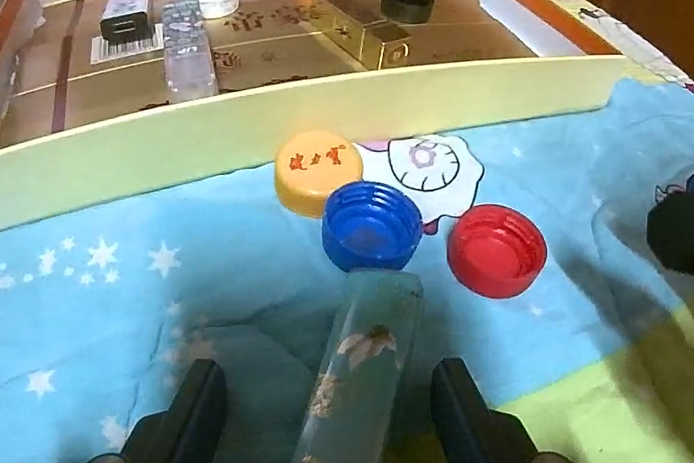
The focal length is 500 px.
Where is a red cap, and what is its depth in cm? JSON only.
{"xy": [496, 251], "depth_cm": 15.0}
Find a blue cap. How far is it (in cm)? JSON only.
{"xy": [371, 226], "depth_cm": 15.5}
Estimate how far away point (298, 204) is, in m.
0.16
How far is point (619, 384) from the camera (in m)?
0.13
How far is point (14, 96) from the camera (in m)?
0.20
